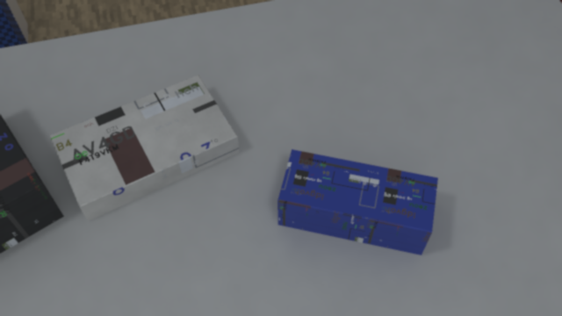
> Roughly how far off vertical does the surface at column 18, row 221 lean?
around 0°
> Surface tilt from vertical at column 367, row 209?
around 90°
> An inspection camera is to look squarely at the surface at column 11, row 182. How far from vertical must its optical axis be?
around 0°
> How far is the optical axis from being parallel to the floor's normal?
around 33°
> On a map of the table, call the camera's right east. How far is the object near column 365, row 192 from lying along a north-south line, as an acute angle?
around 76°
